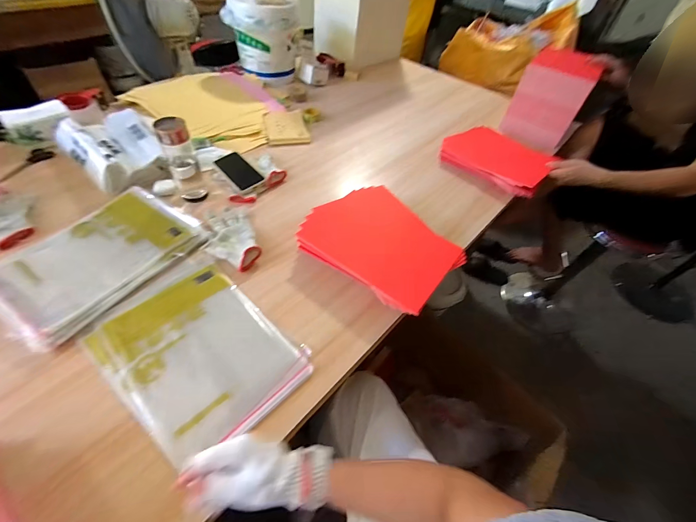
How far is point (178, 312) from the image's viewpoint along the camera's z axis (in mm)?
567

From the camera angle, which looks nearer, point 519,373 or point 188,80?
point 188,80

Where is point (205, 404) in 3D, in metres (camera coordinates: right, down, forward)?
(-0.222, 0.224, 0.480)

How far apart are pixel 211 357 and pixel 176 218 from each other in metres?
0.349

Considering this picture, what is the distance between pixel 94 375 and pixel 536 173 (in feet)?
3.656

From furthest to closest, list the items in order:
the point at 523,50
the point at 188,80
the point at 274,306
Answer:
the point at 523,50, the point at 188,80, the point at 274,306

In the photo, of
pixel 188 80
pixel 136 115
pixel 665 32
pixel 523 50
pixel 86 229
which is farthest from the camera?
pixel 523 50

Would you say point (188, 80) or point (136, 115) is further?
point (188, 80)

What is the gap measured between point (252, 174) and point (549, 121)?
3.659 feet

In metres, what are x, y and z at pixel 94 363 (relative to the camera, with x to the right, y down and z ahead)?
(-0.412, 0.166, 0.500)

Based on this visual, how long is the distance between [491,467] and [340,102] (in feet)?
4.538

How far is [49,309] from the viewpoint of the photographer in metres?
0.524

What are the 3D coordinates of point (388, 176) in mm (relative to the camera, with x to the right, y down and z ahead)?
(121, -255, 923)

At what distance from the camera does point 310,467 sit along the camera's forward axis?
1.167ft

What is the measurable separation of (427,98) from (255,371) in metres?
1.245

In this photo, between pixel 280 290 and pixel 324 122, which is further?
pixel 324 122

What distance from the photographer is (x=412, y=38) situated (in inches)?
87.69

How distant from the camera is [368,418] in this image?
58.0cm

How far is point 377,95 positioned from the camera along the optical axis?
125.2 cm

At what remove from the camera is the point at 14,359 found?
48.3cm

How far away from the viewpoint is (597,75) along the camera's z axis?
1007 mm

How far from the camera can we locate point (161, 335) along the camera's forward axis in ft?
1.765

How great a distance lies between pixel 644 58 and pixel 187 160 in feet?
5.901
